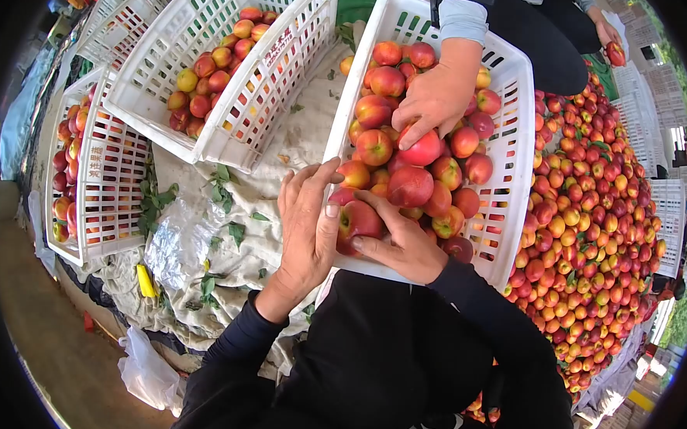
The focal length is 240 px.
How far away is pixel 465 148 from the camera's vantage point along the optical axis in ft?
1.359

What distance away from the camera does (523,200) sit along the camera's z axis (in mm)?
328

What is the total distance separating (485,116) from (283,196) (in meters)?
0.444

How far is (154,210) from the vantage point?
1.794ft

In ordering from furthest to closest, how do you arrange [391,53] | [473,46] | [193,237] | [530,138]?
[193,237] → [391,53] → [530,138] → [473,46]

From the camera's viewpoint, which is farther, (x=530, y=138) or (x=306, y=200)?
(x=530, y=138)

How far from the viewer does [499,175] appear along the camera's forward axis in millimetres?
406

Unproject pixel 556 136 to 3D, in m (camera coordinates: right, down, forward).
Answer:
(0.855, -0.307, 0.625)

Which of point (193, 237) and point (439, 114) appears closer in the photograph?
point (439, 114)

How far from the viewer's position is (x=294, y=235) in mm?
252

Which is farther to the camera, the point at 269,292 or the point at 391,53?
the point at 391,53

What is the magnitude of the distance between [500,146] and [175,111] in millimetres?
789

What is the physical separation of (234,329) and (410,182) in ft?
1.059

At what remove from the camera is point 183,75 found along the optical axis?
1.405 feet

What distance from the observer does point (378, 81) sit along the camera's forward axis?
40.2 centimetres

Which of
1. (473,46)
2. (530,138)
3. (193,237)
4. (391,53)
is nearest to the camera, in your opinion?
(473,46)

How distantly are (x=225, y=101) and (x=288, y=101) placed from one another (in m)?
0.310

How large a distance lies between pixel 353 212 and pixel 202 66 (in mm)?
539

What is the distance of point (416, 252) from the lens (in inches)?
10.03

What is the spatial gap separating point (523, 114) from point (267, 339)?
586mm

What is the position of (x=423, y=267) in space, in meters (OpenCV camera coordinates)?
(0.088, 0.059, 0.248)

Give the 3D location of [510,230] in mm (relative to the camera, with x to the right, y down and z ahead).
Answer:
(294, 31, 343)

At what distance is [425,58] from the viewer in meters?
0.392
